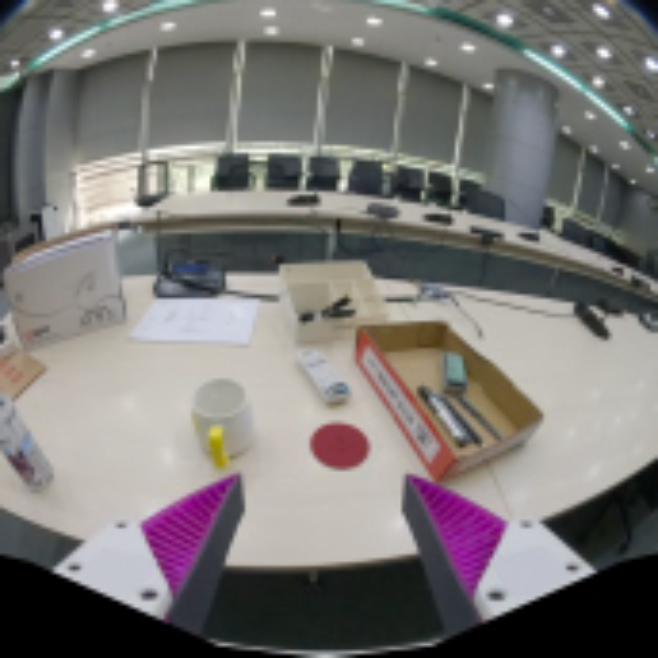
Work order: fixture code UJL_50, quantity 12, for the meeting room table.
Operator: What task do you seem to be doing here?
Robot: You seem to be getting ready to pick up or move an item on the table, perhaps placing the mug on the red disc.
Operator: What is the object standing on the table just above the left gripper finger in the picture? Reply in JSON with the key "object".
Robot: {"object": "mug"}
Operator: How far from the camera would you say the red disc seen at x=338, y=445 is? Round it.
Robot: 19 in.
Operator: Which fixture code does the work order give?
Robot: The work order gives the fixture code UJL_50.
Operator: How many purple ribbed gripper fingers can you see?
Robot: Two fingers
